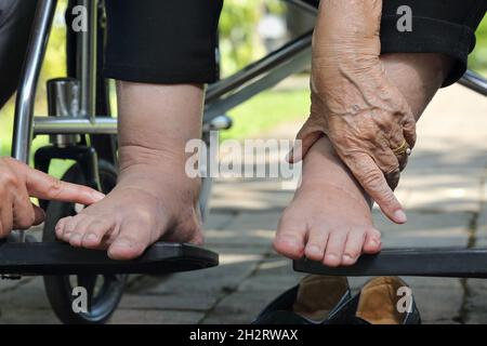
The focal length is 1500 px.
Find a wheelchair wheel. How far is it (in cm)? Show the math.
Position in the image: (92, 283)
Endpoints: (77, 164), (83, 322)
Span in pixels = √((83 - 77)² + (322 - 164)²) = 158 px
True span ≈ 20.7 cm
Depth = focal length × true span / span in pixels = 1500 × 20.7 / 158 = 196.5 cm
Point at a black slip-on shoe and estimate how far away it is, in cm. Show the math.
Position in the image: (306, 302)
Endpoints: (252, 322), (347, 287)
Span in pixels = √((347 - 252)² + (322 - 287)²) = 101 px
True span ≈ 11.3 cm
Depth = focal length × true span / span in pixels = 1500 × 11.3 / 101 = 167.8 cm
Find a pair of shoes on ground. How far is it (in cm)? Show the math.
Position in the image: (342, 303)
Endpoints: (258, 316), (413, 301)
Span in pixels = √((413 - 258)² + (316 - 301)²) = 156 px
True span ≈ 17.2 cm
Depth = focal length × true span / span in pixels = 1500 × 17.2 / 156 = 165.4 cm
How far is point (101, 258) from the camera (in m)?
1.481
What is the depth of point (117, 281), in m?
2.037
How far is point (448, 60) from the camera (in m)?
1.539
